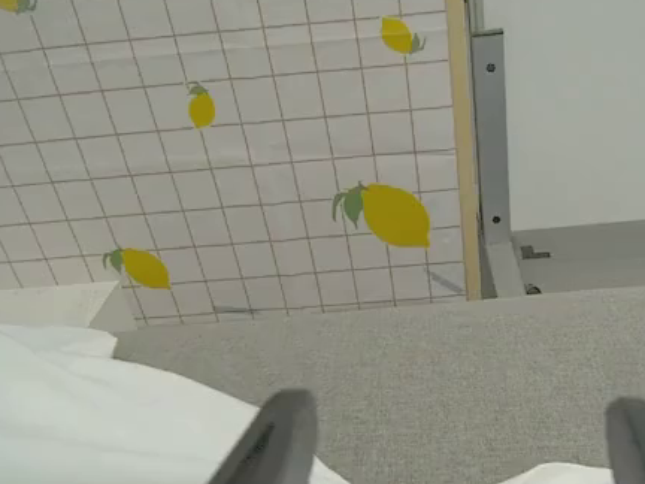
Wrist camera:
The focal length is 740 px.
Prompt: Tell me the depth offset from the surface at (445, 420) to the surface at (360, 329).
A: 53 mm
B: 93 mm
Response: B

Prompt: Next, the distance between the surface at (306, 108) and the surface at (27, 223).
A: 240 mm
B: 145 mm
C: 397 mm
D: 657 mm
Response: C

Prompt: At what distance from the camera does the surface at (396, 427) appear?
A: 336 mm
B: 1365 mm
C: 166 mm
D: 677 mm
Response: A

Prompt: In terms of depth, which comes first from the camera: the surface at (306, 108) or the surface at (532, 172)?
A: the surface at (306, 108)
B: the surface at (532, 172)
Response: A

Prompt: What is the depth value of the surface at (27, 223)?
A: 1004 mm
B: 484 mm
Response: A

